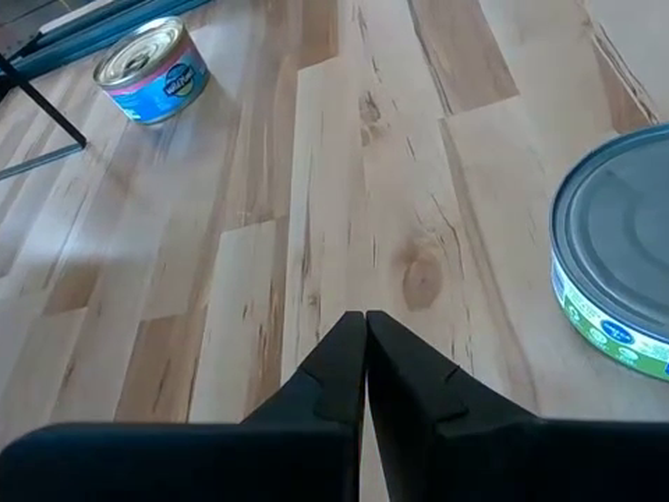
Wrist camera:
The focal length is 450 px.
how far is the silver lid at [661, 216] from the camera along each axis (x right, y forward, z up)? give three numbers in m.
(0.105, 0.141, 0.012)
